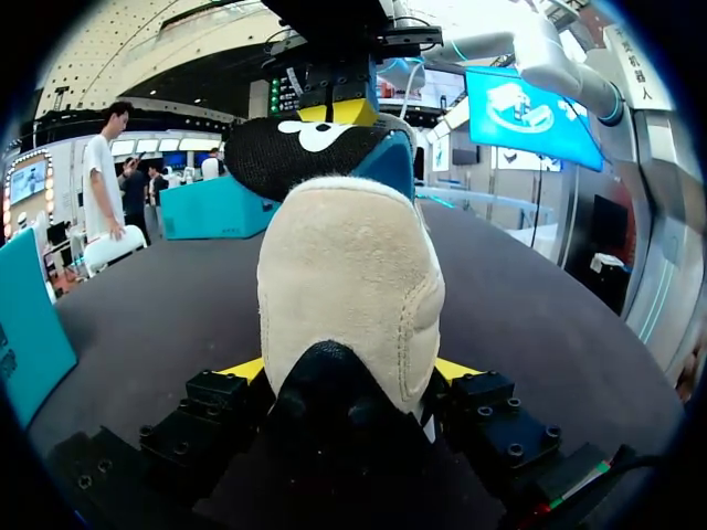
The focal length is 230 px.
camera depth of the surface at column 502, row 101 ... 101.6 cm
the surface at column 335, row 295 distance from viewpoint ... 6.3 cm
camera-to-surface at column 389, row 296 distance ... 6.3 cm
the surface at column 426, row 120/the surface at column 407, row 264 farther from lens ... the surface at column 426, row 120
